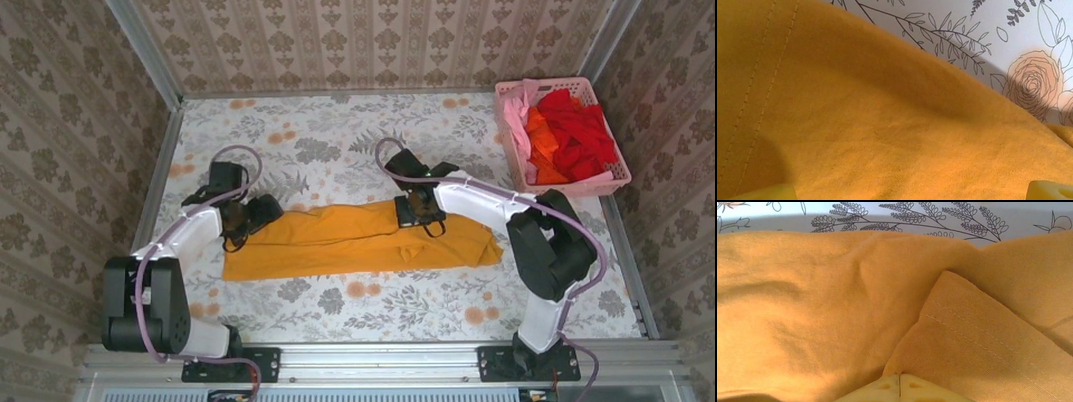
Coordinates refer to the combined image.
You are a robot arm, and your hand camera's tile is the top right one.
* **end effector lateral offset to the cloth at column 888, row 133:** left 0.9 cm
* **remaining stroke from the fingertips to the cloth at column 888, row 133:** 2.5 cm
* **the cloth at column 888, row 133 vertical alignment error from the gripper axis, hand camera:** up 0.7 cm
